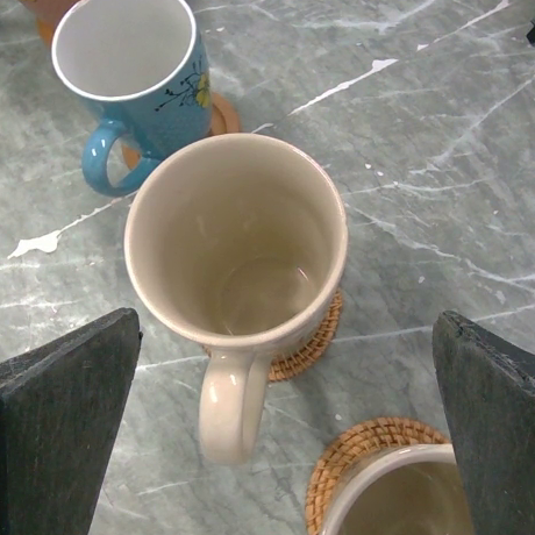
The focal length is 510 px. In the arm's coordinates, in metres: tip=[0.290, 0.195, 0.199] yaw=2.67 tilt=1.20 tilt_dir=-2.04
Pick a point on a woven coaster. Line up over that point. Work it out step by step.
Woven coaster: pixel (290, 365)
Going straight down, the gripper lands at: (304, 383)
Gap right in the picture ≈ -0.009 m
Gap up in the picture ≈ 0.010 m
Picture right, in the arm's axes = (cos(yaw), sin(yaw)) = (cos(2.67), sin(2.67)) = (-0.891, 0.454)
Picture up, in the arm's axes = (-sin(yaw), cos(yaw)) = (-0.454, -0.891)
Move = gap right · picture right + gap up · picture up = -0.009 · (-0.891, 0.454) + 0.010 · (-0.454, -0.891) = (0.003, -0.013) m
Goal = tip + move = (0.290, 0.195) + (0.003, -0.013) = (0.293, 0.182) m
Length of the move = √(0.003² + (-0.013)²) = 0.013 m
Lined up before the move (within 0.02 m)? 0.013 < 0.02, so yes
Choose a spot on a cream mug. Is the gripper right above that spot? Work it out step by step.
Cream mug: pixel (235, 232)
Going straight down, the gripper lands at: (304, 383)
Gap right in the picture ≈ -0.036 m
Gap up in the picture ≈ 0.075 m
Picture right, in the arm's axes = (cos(yaw), sin(yaw)) = (cos(2.67), sin(2.67)) = (-0.891, 0.454)
Picture up, in the arm's axes = (-sin(yaw), cos(yaw)) = (-0.454, -0.891)
Move = gap right · picture right + gap up · picture up = -0.036 · (-0.891, 0.454) + 0.075 · (-0.454, -0.891) = (-0.002, -0.083) m
Goal = tip + move = (0.290, 0.195) + (-0.002, -0.083) = (0.288, 0.112) m
Length of the move = √((-0.002)² + (-0.083)²) = 0.083 m
Lined up (within 0.02 m)? 0.083 ≥ 0.02, so no
